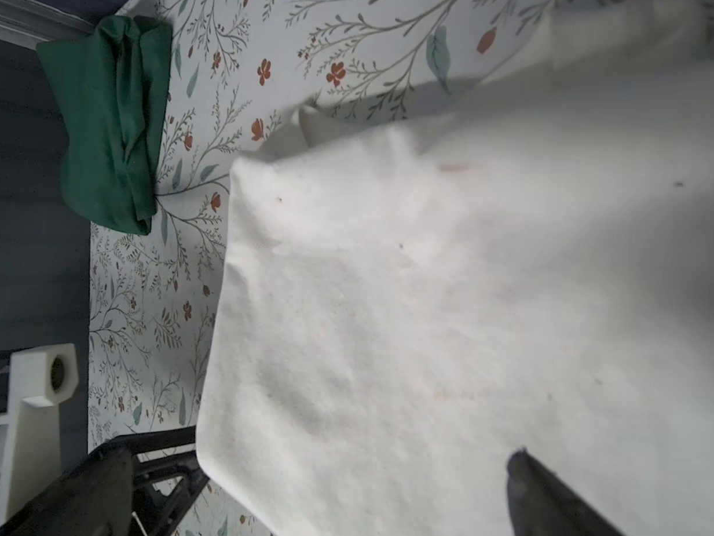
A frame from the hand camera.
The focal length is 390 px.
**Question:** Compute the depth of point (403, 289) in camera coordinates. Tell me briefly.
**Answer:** Somewhere near 191 millimetres.

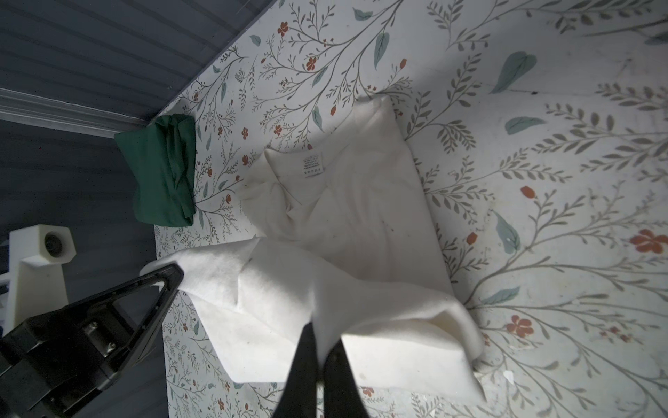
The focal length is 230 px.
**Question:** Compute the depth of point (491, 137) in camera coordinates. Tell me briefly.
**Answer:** Somewhere near 188 millimetres.

